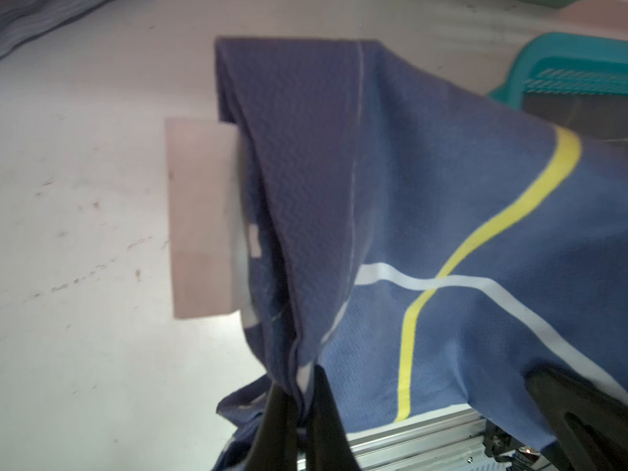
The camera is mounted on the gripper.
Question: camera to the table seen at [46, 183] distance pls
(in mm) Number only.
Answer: 192

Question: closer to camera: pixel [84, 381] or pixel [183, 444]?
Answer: pixel [84, 381]

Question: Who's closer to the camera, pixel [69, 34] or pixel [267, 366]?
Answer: pixel [267, 366]

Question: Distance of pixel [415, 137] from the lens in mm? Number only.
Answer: 70

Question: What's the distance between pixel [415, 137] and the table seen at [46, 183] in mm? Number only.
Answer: 263

